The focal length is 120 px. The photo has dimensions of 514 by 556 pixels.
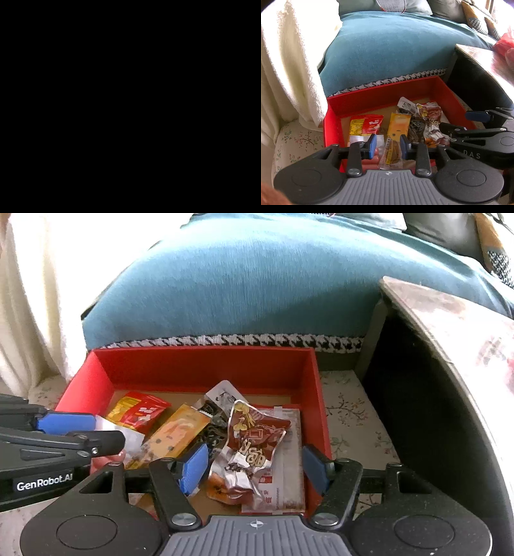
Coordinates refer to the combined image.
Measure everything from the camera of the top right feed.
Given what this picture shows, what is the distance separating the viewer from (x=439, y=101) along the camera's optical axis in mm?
292

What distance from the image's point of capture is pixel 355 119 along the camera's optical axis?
10.24 inches

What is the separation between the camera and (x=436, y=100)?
0.994 feet

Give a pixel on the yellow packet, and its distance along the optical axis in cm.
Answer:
[396,126], 24.2 cm

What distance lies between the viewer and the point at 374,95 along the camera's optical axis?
0.859 feet

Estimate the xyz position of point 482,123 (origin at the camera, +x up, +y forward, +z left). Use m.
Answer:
(-0.042, 0.268, -0.283)

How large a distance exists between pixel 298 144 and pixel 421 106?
319mm

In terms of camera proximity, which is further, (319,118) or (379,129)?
(379,129)

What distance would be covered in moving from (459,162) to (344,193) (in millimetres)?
69

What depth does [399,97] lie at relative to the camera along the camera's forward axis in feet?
0.960

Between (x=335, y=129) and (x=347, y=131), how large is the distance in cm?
2.7

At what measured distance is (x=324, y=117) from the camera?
192 millimetres

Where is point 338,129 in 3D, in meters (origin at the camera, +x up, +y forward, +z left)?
(-0.045, 0.251, 0.114)

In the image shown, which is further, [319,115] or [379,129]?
[379,129]

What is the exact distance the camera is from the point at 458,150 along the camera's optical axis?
0.334 feet

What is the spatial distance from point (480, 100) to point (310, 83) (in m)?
0.400

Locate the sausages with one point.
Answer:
[370,159]

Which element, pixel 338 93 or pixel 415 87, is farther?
pixel 415 87

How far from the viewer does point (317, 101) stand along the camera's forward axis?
172mm
